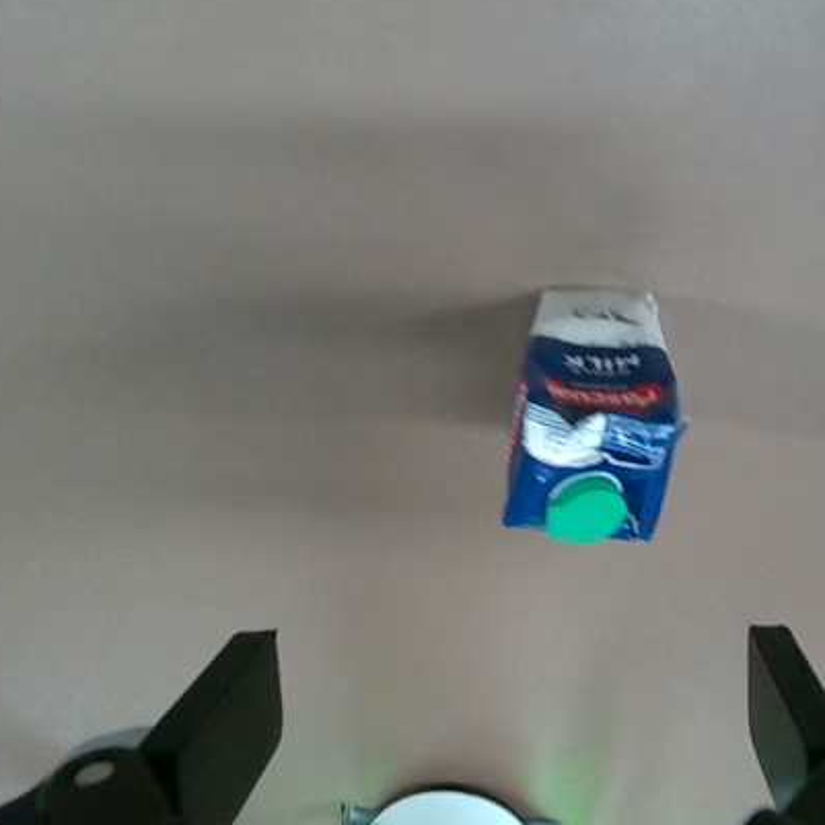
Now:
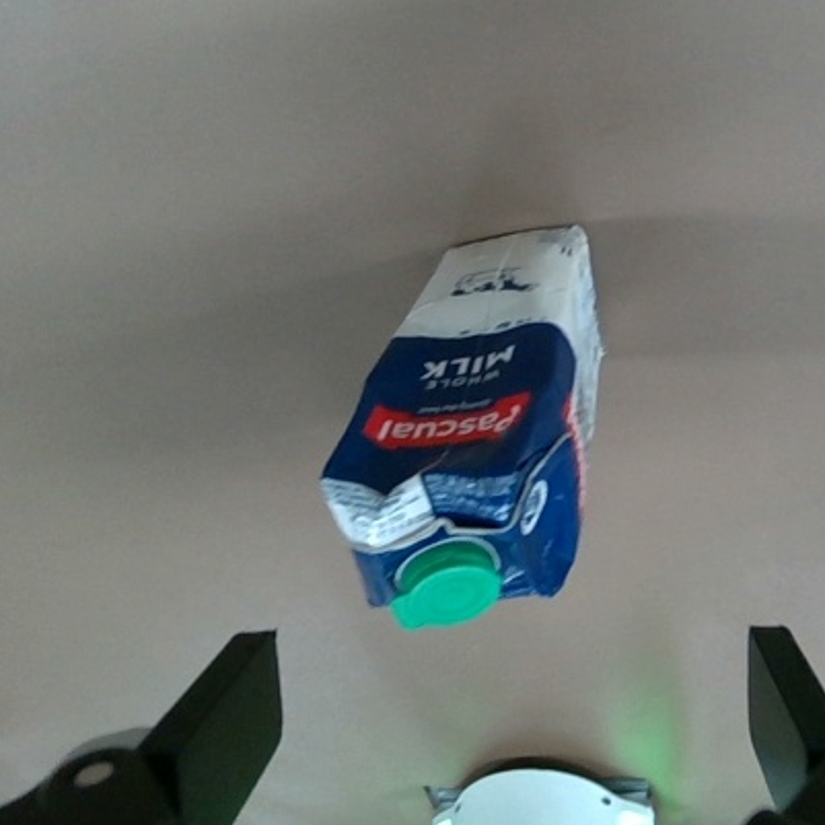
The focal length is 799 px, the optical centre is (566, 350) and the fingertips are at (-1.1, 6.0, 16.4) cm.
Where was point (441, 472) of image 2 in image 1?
[614, 417]
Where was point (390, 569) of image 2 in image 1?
[551, 485]
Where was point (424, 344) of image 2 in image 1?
[560, 344]
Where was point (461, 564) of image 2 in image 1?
[609, 491]
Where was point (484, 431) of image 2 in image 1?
[630, 403]
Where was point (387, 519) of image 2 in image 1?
[572, 441]
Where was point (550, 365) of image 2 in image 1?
[670, 373]
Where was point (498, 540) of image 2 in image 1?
[639, 478]
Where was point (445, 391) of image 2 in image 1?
[588, 376]
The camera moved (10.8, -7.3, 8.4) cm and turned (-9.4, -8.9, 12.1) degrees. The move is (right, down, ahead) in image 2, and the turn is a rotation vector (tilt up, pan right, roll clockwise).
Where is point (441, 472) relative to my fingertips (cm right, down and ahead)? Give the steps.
In image 1: (614, 417)
Lens distortion: small
Corrected for the turn = (614, 417) rotated by (9.4, 8.9, -12.1) degrees = (740, 261)
Parallax in x = 740 - 441 = 299 px
Pixels from centre = 740 - 566 = 174 px
Depth = (focal length × move right - pixels from centre × move ahead) / parallax = (799 × 10.8 - 174 × 8.4) / 299 = (8629.2 - 1461.6) / 299 = 7167.6 / 299 = 24.0 cm
Right of the camera = (x - centre x) × depth / focal length = (441 - 566) × 24.0 / 799 = -3.8 cm
Down from the camera = (y - centre y) × depth / focal length = (472 - 350) × 24.0 / 799 = 3.7 cm
From the fingertips = (right, down, depth) - fingertips = (-3.8, 3.7, 24.0) - (-1.1, 6.0, 16.4) = (-2.7, -2.3, 7.6) cm
Between the fingers? no
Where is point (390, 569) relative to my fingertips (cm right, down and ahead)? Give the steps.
In image 1: (551, 485)
Lens distortion: small
Corrected for the turn = (551, 485) rotated by (9.4, 8.9, -12.1) degrees = (689, 341)
Parallax in x = 689 - 390 = 299 px
Pixels from centre = 689 - 566 = 123 px
Depth = (focal length × move right - pixels from centre × move ahead) / parallax = (799 × 10.8 - 123 × 8.4) / 299 = (8629.2 - 1033.2) / 299 = 7596 / 299 = 25.4 cm
Right of the camera = (x - centre x) × depth / focal length = (390 - 566) × 25.4 / 799 = -5.6 cm
Down from the camera = (y - centre y) × depth / focal length = (569 - 350) × 25.4 / 799 = 7.0 cm
From the fingertips = (right, down, depth) - fingertips = (-5.6, 7.0, 25.4) - (-1.1, 6.0, 16.4) = (-4.5, 1.0, 9.0) cm
Between the fingers? no
